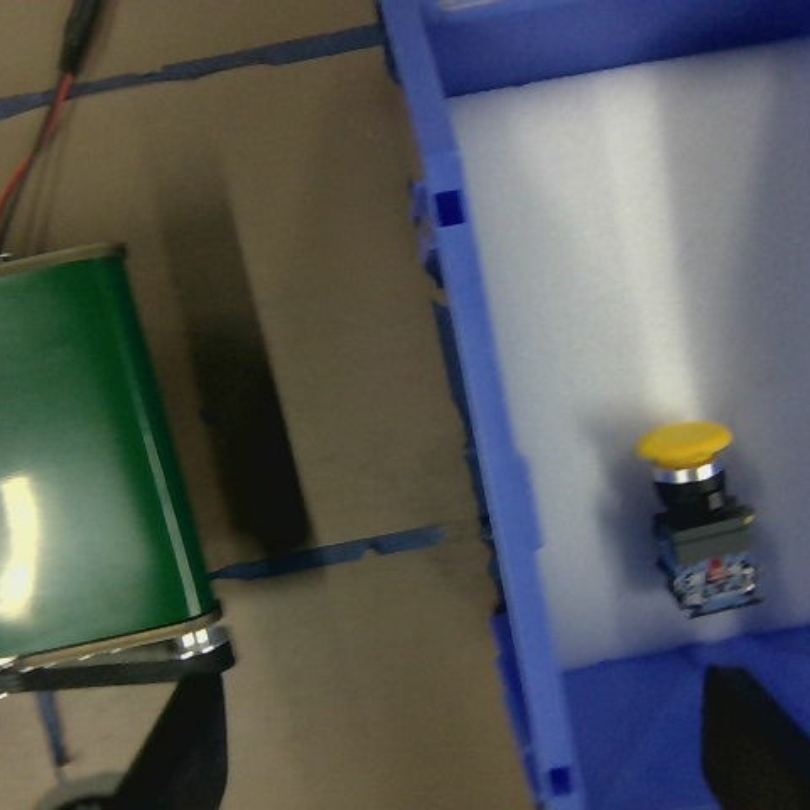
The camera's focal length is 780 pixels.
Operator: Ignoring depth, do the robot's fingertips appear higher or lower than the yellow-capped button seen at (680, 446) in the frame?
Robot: lower
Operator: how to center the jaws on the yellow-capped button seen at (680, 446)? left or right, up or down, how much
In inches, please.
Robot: right by 4.1 / up by 0.8
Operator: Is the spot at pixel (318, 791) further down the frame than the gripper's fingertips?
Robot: yes
